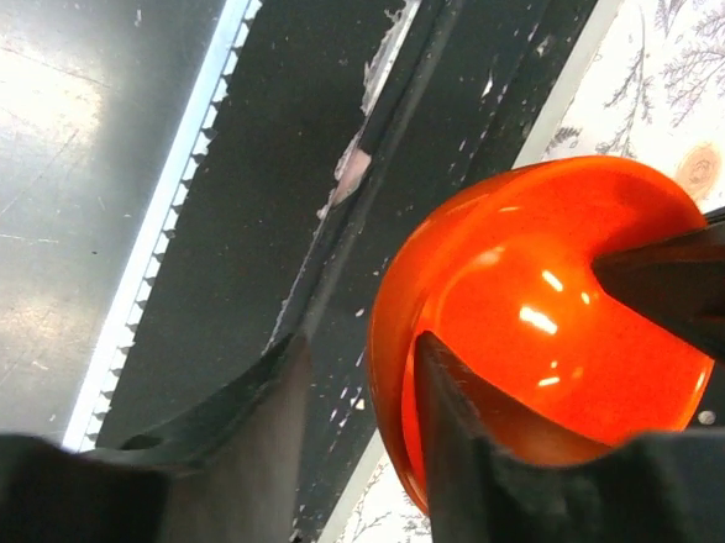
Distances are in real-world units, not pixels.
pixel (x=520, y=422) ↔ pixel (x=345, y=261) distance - 17.7 cm
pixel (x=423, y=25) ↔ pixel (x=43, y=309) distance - 19.3 cm
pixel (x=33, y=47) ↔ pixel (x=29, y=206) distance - 5.5 cm
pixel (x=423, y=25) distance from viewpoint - 22.5 cm
